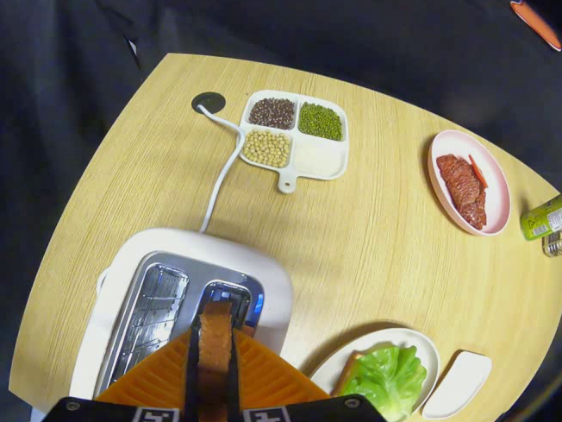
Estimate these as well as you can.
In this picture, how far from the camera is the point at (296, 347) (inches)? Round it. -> 12in
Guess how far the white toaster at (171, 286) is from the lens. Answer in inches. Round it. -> 6in
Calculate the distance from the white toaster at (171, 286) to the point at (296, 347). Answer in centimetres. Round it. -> 21cm
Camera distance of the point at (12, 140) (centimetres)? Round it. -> 43cm
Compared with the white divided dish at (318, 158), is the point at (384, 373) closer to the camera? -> yes
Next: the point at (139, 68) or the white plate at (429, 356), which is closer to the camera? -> the white plate at (429, 356)
